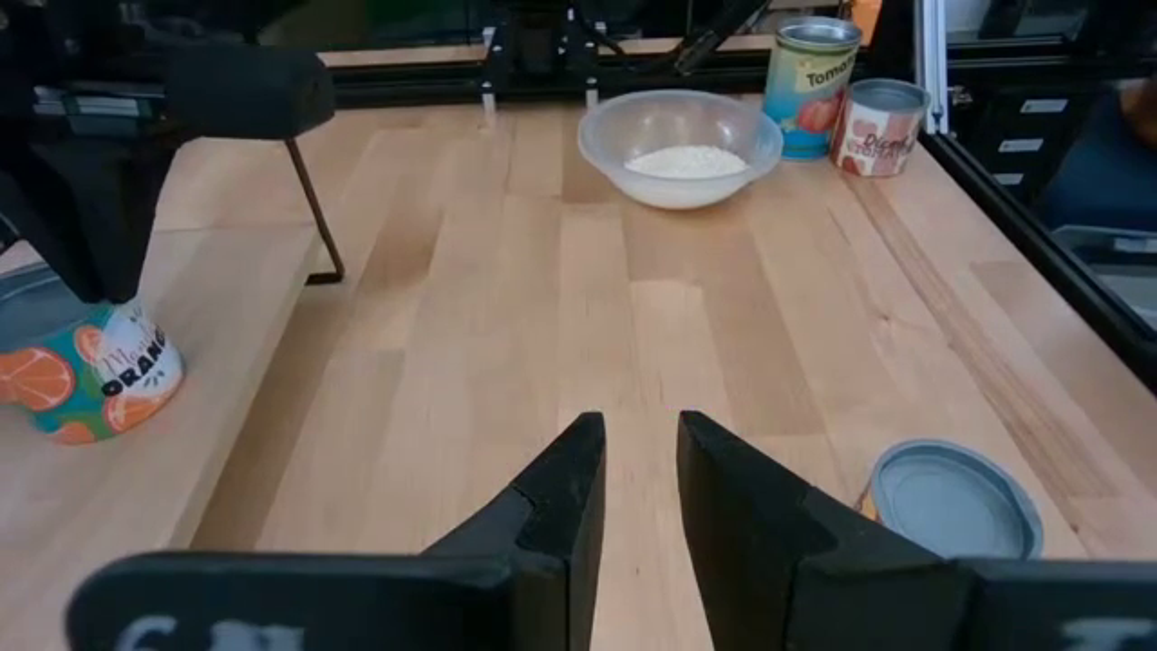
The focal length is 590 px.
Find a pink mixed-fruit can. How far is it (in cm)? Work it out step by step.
Pixel: (877, 129)
Opposite edges: (864, 176), (891, 80)
Size in pixels = √((891 − 864)² + (176 − 80)²) = 100 px
Actual size ≈ 7.8 cm
Distance from the camera = focal length × actual size ÷ size in pixels = 590 × 7.8 ÷ 100 = 46.0 cm
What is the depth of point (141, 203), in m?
0.233
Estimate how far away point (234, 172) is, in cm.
52.8
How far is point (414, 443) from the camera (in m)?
0.308
